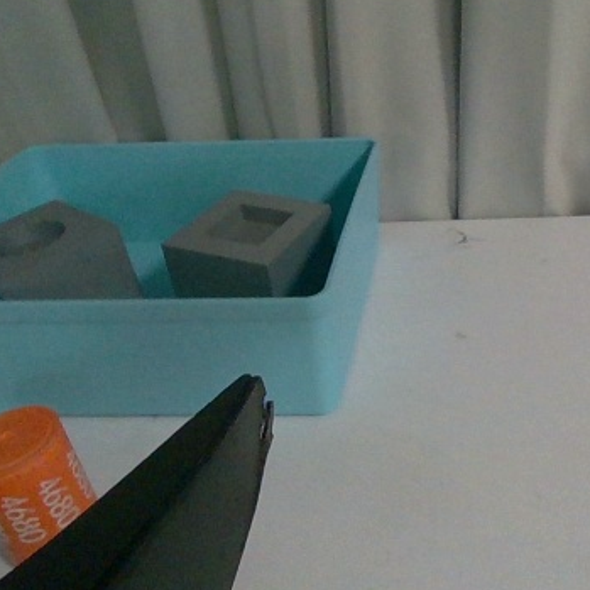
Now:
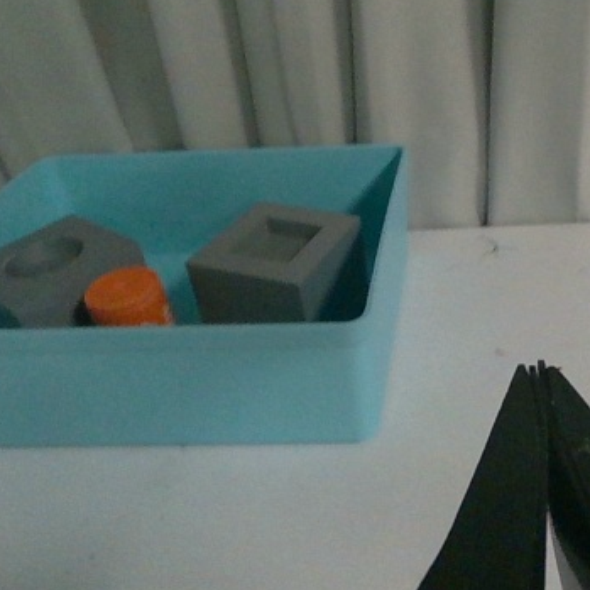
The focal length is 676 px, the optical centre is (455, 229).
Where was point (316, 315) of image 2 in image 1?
[283, 293]
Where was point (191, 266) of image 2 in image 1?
[167, 247]
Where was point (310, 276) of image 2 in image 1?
[279, 258]
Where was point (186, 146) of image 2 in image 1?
[168, 138]
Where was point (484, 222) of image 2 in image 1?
[455, 215]
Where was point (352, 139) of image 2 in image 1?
[327, 134]
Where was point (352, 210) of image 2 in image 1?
[323, 199]
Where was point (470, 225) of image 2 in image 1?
[441, 218]
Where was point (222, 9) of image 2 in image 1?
[202, 6]
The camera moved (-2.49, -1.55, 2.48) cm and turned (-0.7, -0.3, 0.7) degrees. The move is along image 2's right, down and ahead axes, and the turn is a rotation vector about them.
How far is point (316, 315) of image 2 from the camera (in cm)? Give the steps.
Same point in image 1: (283, 293)
Lens distortion: small
Without the rotation = (283, 293) rotated by (0.7, 0.3, -0.7) degrees = (288, 287)
Shift in x = 288 - 316 = -28 px
Pixels from centre = 288 - 455 = -167 px
Depth = (focal length * move right - pixels from centre * move ahead) / shift = (676 * (-2.49) - (-167) * 2.48) / (-28) = (-1683.24 - (-414.16)) / (-28) = -1269.08 / (-28) = 45.3 cm
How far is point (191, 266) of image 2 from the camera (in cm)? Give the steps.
Same point in image 1: (167, 247)
Lens distortion: small
Without the rotation = (167, 247) rotated by (0.7, 0.3, -0.7) degrees = (171, 242)
Shift in y = 242 - 266 = -24 px
Pixels from centre = 242 - 229 = 13 px
Depth = (focal length * move down - pixels from centre * move ahead) / shift = (676 * (-1.55) - 13 * 2.48) / (-24) = (-1047.8 - 32.24) / (-24) = -1080.04 / (-24) = 45.0 cm
